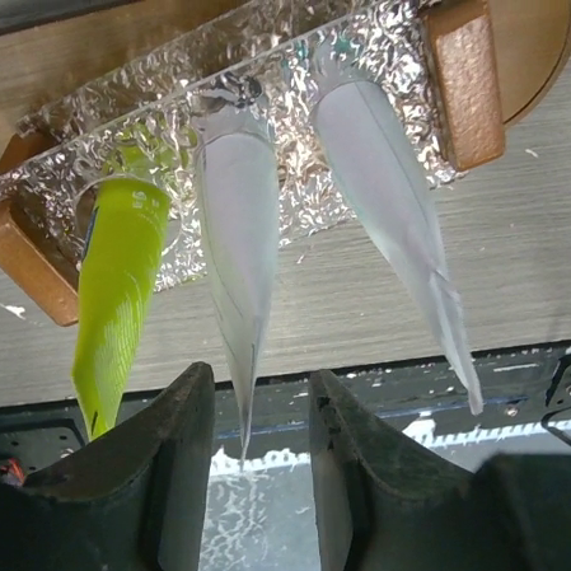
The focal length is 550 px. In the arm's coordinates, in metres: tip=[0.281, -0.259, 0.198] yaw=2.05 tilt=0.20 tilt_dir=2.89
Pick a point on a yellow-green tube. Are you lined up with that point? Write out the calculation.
Yellow-green tube: pixel (127, 228)
Spot straight below the gripper: (215, 112)
Gap right in the image: about -0.037 m
Gap up in the image: about 0.009 m, ignoring height (the point only appears below the landing spot because of the viewpoint)
Image right, in the arm's axes = (cos(yaw), sin(yaw)) = (cos(2.05), sin(2.05)) = (-0.461, 0.887)
Image up, in the arm's axes = (-sin(yaw), cos(yaw)) = (-0.887, -0.461)
Move = gap right * image right + gap up * image up = -0.037 * (-0.461, 0.887) + 0.009 * (-0.887, -0.461) = (0.009, -0.037) m
Target = tip + move = (0.281, -0.259) + (0.009, -0.037) = (0.290, -0.296) m
Length of the move = sqrt(0.009^2 + (-0.037)^2) = 0.038 m
Lined up (within 0.02 m)? 0.038 >= 0.02, so no
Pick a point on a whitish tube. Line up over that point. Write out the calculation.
Whitish tube: pixel (235, 155)
Spot straight below the gripper: (215, 112)
Gap right in the image: about 0.002 m
Gap up in the image: about 0.029 m, ignoring height (the point only appears below the landing spot because of the viewpoint)
Image right, in the arm's axes = (cos(yaw), sin(yaw)) = (cos(2.05), sin(2.05)) = (-0.461, 0.887)
Image up, in the arm's axes = (-sin(yaw), cos(yaw)) = (-0.887, -0.461)
Move = gap right * image right + gap up * image up = 0.002 * (-0.461, 0.887) + 0.029 * (-0.887, -0.461) = (-0.027, -0.012) m
Target = tip + move = (0.281, -0.259) + (-0.027, -0.012) = (0.254, -0.271) m
Length of the move = sqrt((-0.027)^2 + (-0.012)^2) = 0.030 m
Lined up before the move (within 0.02 m)? 0.030 >= 0.02, so no
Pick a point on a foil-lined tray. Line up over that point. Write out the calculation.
Foil-lined tray: pixel (146, 139)
Spot straight below the gripper: (215, 112)
Gap right in the image: about -0.029 m
Gap up in the image: about 0.030 m, ignoring height (the point only appears below the landing spot because of the viewpoint)
Image right, in the arm's axes = (cos(yaw), sin(yaw)) = (cos(2.05), sin(2.05)) = (-0.461, 0.887)
Image up, in the arm's axes = (-sin(yaw), cos(yaw)) = (-0.887, -0.461)
Move = gap right * image right + gap up * image up = -0.029 * (-0.461, 0.887) + 0.030 * (-0.887, -0.461) = (-0.013, -0.040) m
Target = tip + move = (0.281, -0.259) + (-0.013, -0.040) = (0.268, -0.299) m
Length of the move = sqrt((-0.013)^2 + (-0.040)^2) = 0.042 m
Lined up before the move (within 0.02 m)? 0.042 >= 0.02, so no
